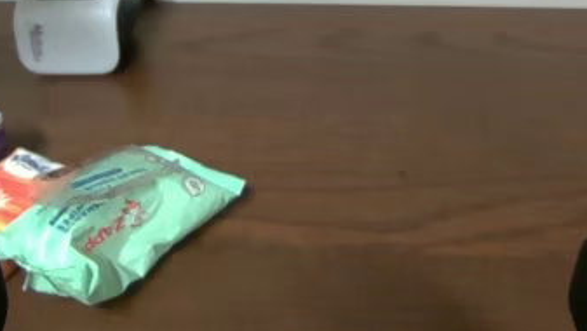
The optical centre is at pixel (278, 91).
Prompt: Please report the offset of the package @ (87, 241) from the fingertips as a signed x, y, z triple in inches along the camera axes x right, y down, z forward.
Response: (-3.7, 1.6, 7.3)

